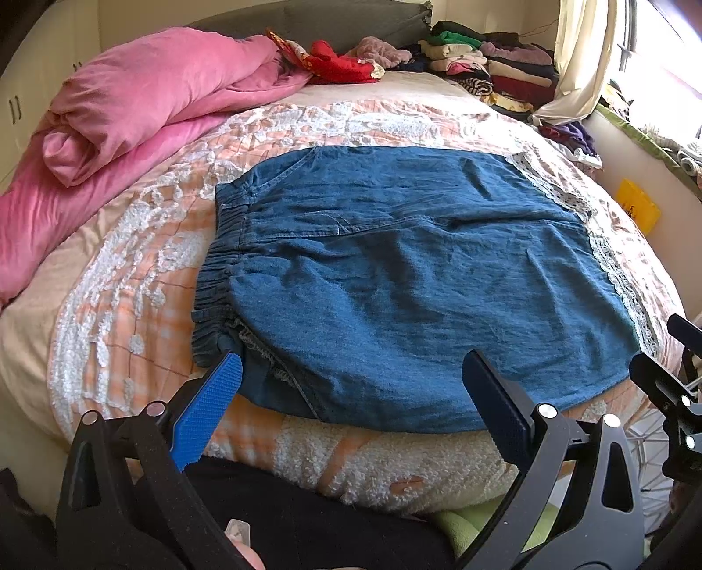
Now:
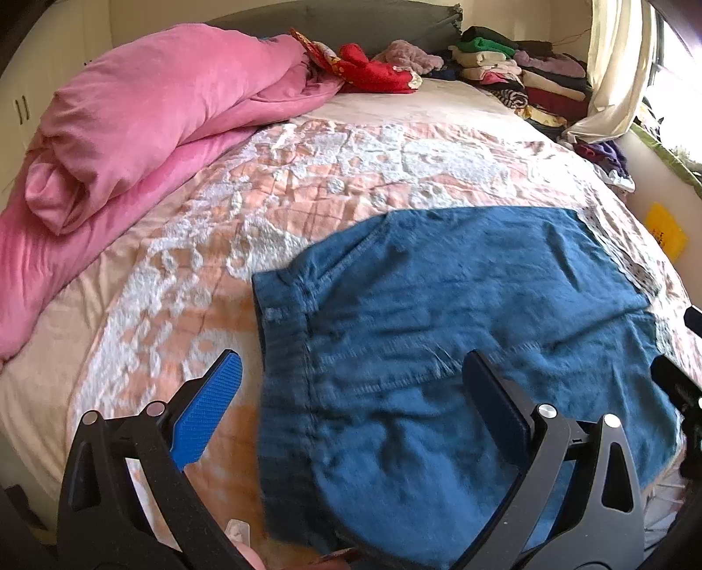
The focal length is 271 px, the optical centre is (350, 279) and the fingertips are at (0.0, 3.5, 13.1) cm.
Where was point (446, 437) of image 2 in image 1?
[342, 274]
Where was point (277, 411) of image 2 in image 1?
[216, 253]
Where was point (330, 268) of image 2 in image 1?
[269, 180]
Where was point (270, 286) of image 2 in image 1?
[225, 190]
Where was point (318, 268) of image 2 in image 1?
[260, 178]
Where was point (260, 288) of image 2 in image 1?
[219, 192]
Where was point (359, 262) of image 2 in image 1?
[291, 176]
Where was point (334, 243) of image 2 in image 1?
[272, 162]
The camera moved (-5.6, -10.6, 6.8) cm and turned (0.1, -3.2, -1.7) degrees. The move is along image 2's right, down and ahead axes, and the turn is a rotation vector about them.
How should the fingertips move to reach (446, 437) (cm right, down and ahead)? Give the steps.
Same point in image 1: (342, 274)
Lens distortion: too large to triangulate
Estimated depth ~ 14.4 cm
Right of the camera ~ 6.2 cm
Down from the camera ~ 10.1 cm
From the fingertips = (right, down, depth) - fingertips = (6.2, 10.1, 14.4) - (0.0, 3.5, 13.1) = (6.2, 6.6, 1.3) cm
Between the fingers? no
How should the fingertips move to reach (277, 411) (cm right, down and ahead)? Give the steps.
Same point in image 1: (216, 253)
Lens distortion: too large to triangulate
Estimated depth ~ 14.8 cm
Right of the camera ~ -4.4 cm
Down from the camera ~ 8.1 cm
From the fingertips = (right, down, depth) - fingertips = (-4.4, 8.1, 14.8) - (0.0, 3.5, 13.1) = (-4.4, 4.6, 1.7) cm
Between the fingers? no
